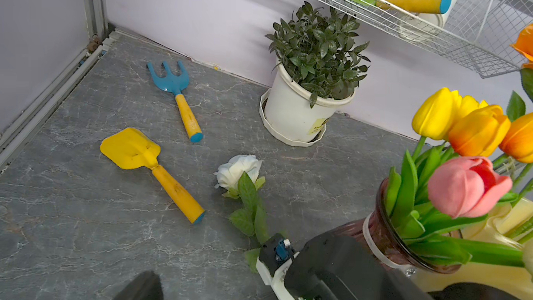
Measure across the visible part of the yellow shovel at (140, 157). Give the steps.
Physical size ≈ 16.9 cm
Endpoints: (111, 135), (194, 198)
Size in the image = sqrt((194 - 111)^2 + (198 - 135)^2) = 104 px
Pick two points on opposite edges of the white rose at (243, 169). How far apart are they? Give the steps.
Physical size ≈ 7.8 cm
Endpoints: (217, 182), (261, 161)
Size in the image = sqrt((261 - 217)^2 + (182 - 161)^2) = 49 px
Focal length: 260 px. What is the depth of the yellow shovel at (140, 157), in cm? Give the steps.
Depth = focal length * physical size / size in the image = 260 * 16.9 / 104 = 42.2 cm
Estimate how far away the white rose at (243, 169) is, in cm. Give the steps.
Depth = focal length * physical size / size in the image = 260 * 7.8 / 49 = 41.4 cm
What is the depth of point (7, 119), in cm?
42.4
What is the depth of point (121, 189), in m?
0.393
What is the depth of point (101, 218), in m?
0.361
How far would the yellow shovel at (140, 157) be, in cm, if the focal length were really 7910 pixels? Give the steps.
Depth = focal length * physical size / size in the image = 7910 * 16.9 / 104 = 1285.4 cm
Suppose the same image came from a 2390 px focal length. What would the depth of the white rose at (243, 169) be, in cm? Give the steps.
Depth = focal length * physical size / size in the image = 2390 * 7.8 / 49 = 380.4 cm
